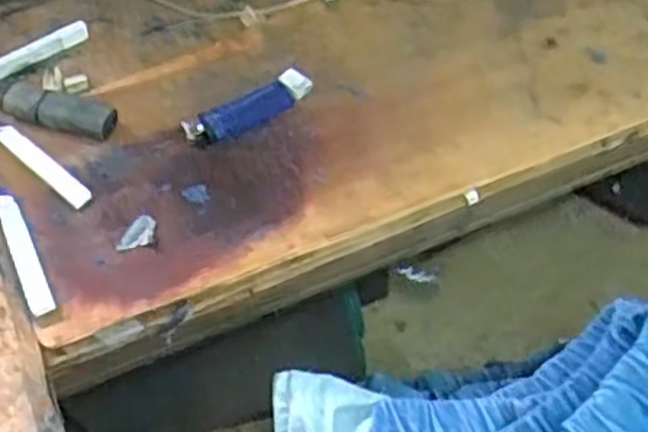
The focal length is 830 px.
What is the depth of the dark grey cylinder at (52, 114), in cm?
59.2
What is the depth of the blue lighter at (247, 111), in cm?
59.5
